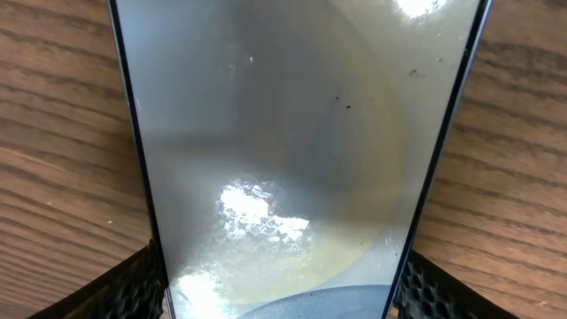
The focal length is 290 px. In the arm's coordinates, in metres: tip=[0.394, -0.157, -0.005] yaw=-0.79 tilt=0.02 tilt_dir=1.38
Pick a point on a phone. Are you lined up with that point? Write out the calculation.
Phone: pixel (294, 93)
Where the gripper would land: (281, 261)
Offset right in the image ≈ 0.004 m
Offset up in the image ≈ 0.057 m
Image right, in the arm's axes = (cos(yaw), sin(yaw)) = (cos(-0.79), sin(-0.79)) = (0.704, -0.710)
Image up, in the arm's axes = (-sin(yaw), cos(yaw)) = (0.710, 0.704)
Move = offset right × image right + offset up × image up = 0.004 × (0.704, -0.710) + 0.057 × (0.710, 0.704) = (0.043, 0.037) m
Goal = tip + move = (0.394, -0.157) + (0.043, 0.037) = (0.437, -0.120) m
Length of the move = √(0.043² + 0.037²) = 0.057 m
Lined up (within 0.02 m)? 0.057 ≥ 0.02, so no
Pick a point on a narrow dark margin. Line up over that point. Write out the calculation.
Narrow dark margin: pixel (481, 16)
Where the gripper would land: (281, 261)
Offset right in the image ≈ 0.044 m
Offset up in the image ≈ 0.073 m
Image right, in the arm's axes = (cos(yaw), sin(yaw)) = (cos(-0.79), sin(-0.79)) = (0.704, -0.710)
Image up, in the arm's axes = (-sin(yaw), cos(yaw)) = (0.710, 0.704)
Move = offset right × image right + offset up × image up = 0.044 × (0.704, -0.710) + 0.073 × (0.710, 0.704) = (0.083, 0.020) m
Goal = tip + move = (0.394, -0.157) + (0.083, 0.020) = (0.477, -0.137) m
Length of the move = √(0.083² + 0.020²) = 0.085 m
Lined up to begin with (within 0.02 m)? 0.085 ≥ 0.02, so no
